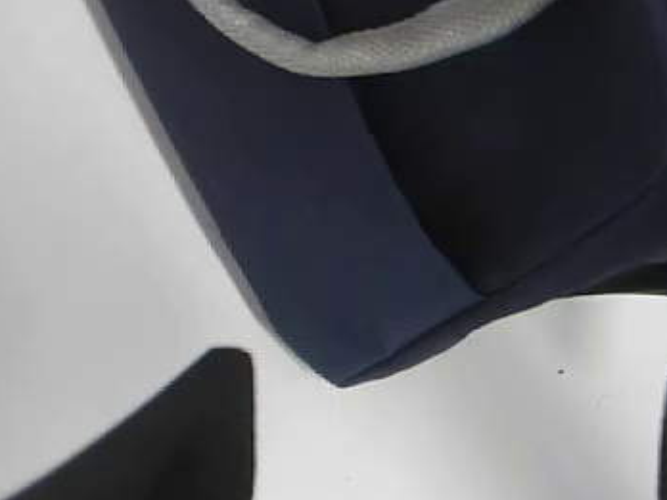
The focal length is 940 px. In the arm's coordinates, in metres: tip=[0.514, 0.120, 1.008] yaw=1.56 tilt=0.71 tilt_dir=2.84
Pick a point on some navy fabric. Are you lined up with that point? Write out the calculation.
Navy fabric: pixel (397, 211)
Going straight down, the gripper lands at: (297, 475)
Error right in the picture ≈ 0.015 m
Error up in the picture ≈ 0.072 m
Picture right, in the arm's axes = (cos(yaw), sin(yaw)) = (cos(1.56), sin(1.56)) = (0.011, 1.000)
Picture up, in the arm's axes = (-sin(yaw), cos(yaw)) = (-1.000, 0.011)
Move = error right × picture right + error up × picture up = 0.015 × (0.011, 1.000) + 0.072 × (-1.000, 0.011) = (-0.072, 0.016) m
New position = tip + move = (0.514, 0.120) + (-0.072, 0.016) = (0.442, 0.136) m
Length of the move = √((-0.072)² + 0.016²) = 0.074 m
Lined up (within 0.02 m)? 0.074 ≥ 0.02, so no
